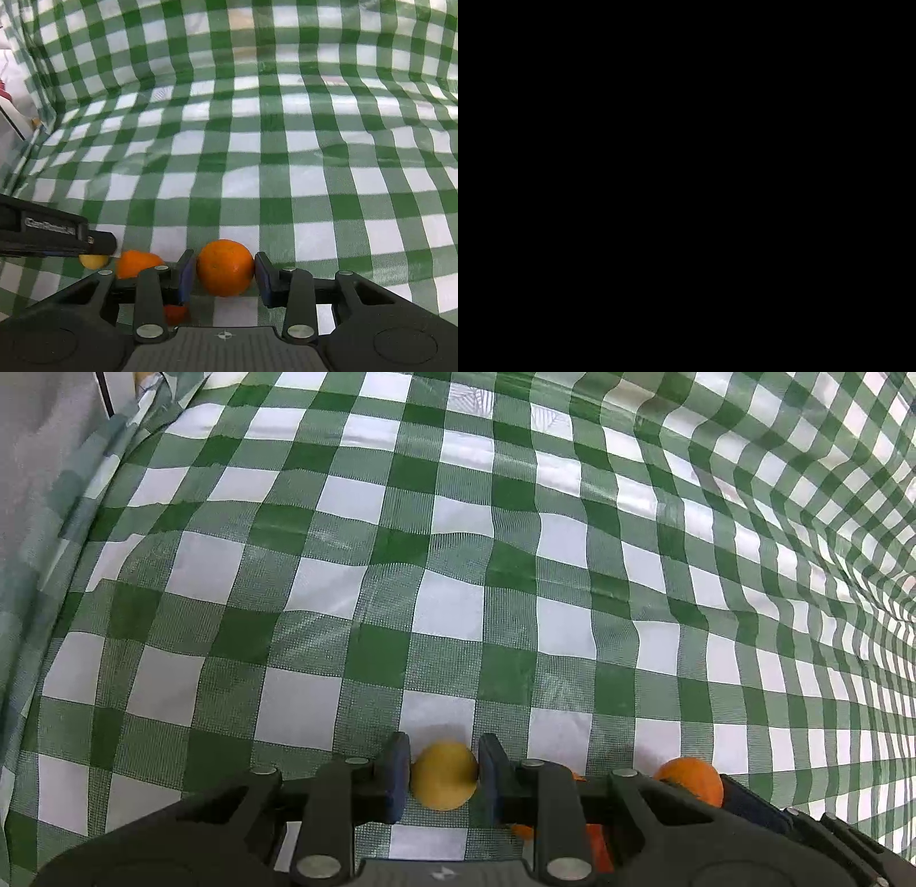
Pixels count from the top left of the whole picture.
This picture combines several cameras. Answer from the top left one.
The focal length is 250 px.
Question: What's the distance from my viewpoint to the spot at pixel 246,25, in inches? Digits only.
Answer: 11.9

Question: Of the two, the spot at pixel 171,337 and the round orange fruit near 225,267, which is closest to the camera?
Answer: spot at pixel 171,337

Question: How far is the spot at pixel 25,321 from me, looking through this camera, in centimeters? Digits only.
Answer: 4.6

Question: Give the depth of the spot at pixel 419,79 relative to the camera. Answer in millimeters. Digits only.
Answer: 301

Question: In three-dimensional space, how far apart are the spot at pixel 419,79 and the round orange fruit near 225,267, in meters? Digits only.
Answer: 0.411

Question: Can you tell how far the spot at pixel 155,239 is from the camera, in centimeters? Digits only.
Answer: 21.4

